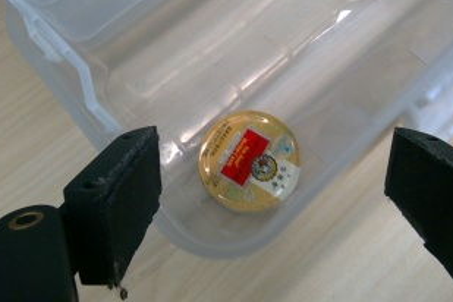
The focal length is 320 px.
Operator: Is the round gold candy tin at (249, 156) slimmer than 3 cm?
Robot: No.
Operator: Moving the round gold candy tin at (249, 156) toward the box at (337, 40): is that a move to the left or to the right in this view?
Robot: Right.
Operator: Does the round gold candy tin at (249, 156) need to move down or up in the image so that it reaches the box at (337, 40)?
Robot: Up.
